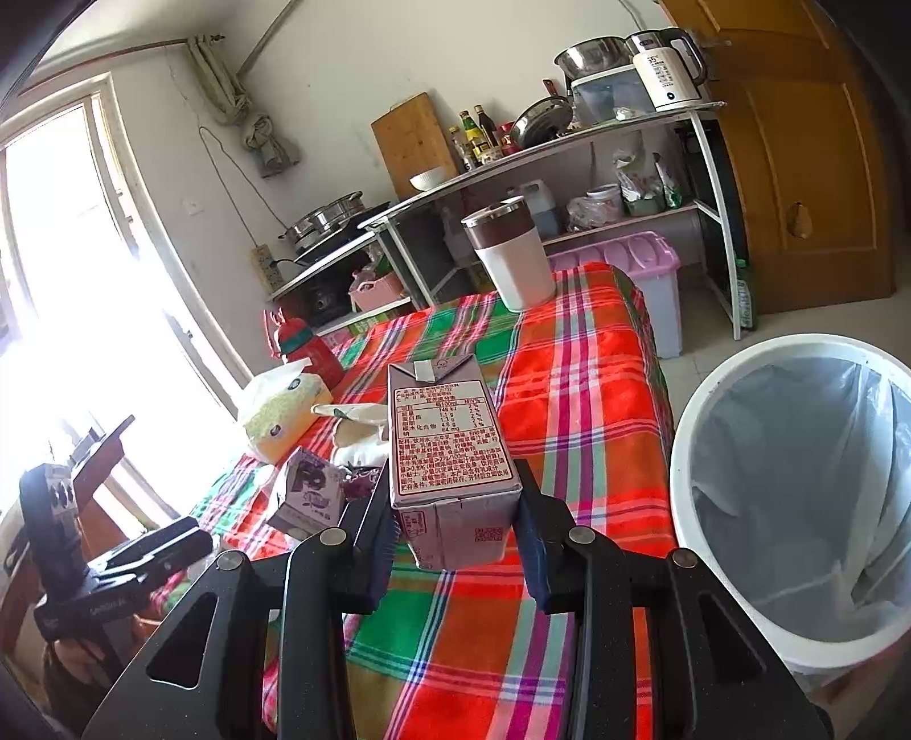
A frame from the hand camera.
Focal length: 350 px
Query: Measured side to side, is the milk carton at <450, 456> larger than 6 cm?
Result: No.
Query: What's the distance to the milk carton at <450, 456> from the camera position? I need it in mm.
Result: Around 106 mm.
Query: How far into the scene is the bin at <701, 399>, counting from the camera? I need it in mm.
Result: Around 191 mm.
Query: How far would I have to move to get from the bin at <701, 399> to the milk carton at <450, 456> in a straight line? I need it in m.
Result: Around 0.187 m.
